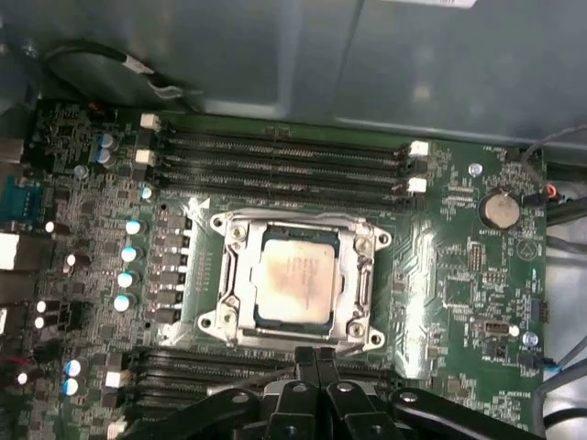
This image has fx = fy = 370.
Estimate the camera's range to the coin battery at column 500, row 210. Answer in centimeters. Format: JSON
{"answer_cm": 20.5}
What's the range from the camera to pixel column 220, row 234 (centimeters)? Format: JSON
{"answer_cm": 20.5}
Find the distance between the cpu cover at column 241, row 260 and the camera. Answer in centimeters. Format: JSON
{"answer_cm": 19.8}
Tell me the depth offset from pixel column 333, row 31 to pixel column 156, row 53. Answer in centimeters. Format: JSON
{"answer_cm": 3.1}
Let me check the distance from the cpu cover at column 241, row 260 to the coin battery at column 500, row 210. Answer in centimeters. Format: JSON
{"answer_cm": 14.8}
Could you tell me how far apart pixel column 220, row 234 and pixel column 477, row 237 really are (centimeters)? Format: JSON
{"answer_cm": 14.7}
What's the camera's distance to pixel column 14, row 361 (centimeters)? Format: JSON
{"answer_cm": 18.7}
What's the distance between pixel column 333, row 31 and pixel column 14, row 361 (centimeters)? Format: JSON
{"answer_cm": 22.0}
